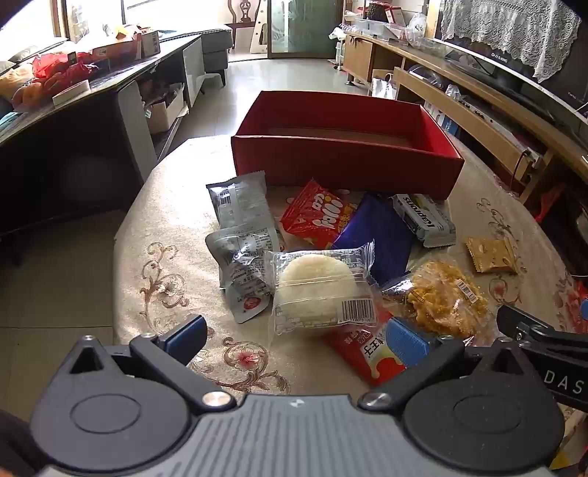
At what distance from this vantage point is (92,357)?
2.83 inches

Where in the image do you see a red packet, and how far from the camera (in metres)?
(317, 217), 0.272 metres

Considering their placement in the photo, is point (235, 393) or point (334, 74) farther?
point (334, 74)

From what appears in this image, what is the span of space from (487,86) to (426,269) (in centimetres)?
73.7

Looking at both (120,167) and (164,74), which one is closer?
(120,167)

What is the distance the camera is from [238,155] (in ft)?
0.957

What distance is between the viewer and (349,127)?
41.9 centimetres

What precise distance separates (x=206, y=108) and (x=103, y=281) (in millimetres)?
1040

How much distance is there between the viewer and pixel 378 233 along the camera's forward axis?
248mm

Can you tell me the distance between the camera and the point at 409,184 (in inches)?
12.10

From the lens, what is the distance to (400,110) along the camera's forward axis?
0.389 m

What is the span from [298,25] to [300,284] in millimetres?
2875

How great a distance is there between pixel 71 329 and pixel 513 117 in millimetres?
1085

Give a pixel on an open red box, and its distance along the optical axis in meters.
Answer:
(345, 165), 0.296 meters

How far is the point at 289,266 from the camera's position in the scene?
0.200m

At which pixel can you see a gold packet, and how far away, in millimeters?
[491,254], 259 millimeters

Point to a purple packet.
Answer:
(378, 235)

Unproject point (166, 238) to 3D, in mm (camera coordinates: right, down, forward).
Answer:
(-141, -18, 273)

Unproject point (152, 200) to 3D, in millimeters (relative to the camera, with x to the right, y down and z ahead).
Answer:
(-185, -71, 313)

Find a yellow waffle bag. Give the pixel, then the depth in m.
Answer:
(445,297), 0.200 m

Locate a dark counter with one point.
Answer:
[74, 109]

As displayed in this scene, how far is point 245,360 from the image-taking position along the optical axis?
0.200 meters

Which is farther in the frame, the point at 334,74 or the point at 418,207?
the point at 334,74
